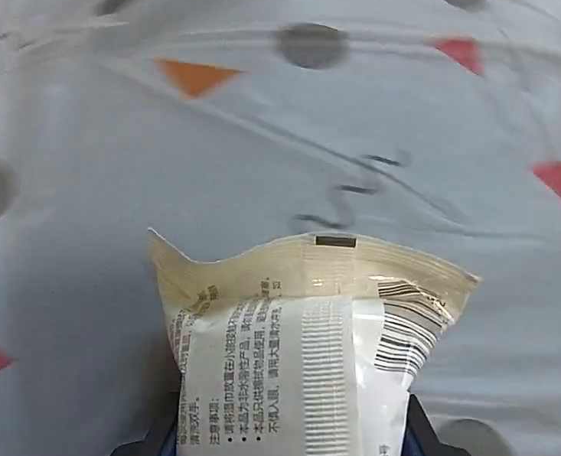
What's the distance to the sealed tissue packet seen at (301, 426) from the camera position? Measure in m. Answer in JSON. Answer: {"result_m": 0.083}
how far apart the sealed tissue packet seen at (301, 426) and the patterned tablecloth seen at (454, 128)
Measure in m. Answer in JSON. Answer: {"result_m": 0.138}
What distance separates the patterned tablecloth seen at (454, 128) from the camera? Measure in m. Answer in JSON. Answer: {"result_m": 0.176}
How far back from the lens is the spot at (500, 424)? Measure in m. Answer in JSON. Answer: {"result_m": 0.121}
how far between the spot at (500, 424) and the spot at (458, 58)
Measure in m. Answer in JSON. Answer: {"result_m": 0.158}
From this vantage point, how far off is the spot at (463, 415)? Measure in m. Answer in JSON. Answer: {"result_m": 0.122}
